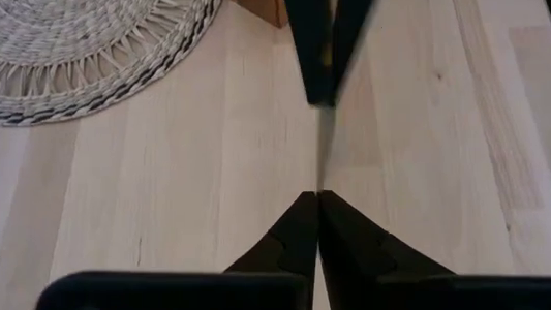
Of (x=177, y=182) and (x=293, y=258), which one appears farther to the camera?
(x=177, y=182)

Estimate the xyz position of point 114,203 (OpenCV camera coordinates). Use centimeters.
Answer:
(-14.1, 4.2, 29.6)

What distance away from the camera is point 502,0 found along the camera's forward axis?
0.33 m

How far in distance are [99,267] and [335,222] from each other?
10.34 inches

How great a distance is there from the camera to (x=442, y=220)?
27.0 cm

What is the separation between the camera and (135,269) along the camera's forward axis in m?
0.28

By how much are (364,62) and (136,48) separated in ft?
0.75

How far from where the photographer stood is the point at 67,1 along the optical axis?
0.37 metres

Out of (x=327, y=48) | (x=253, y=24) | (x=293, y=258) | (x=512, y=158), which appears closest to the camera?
(x=293, y=258)

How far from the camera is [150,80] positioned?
13.02 inches

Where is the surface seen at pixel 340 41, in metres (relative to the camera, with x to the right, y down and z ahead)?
(0.019, -0.033, 0.096)

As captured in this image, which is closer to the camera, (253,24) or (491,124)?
(491,124)

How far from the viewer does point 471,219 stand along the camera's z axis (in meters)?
0.27

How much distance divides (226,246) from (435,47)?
0.889 ft

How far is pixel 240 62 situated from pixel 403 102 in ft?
0.53

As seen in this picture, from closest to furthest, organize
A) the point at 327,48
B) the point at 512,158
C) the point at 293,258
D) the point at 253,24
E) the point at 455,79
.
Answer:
the point at 293,258, the point at 327,48, the point at 512,158, the point at 455,79, the point at 253,24

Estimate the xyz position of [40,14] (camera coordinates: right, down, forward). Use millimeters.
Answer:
(-254, -152, 364)

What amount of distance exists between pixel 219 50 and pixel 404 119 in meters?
0.19

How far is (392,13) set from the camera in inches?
13.23

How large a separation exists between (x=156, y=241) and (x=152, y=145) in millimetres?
87

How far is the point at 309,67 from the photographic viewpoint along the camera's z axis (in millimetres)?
101

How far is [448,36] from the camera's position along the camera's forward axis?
322 millimetres

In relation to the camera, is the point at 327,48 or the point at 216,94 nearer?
the point at 327,48
